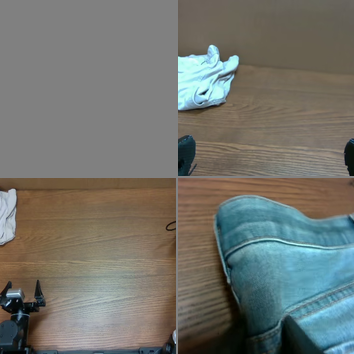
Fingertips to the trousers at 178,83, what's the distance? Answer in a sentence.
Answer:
Measured at the fingertips, my distance to the trousers at 178,83 is 361 mm.
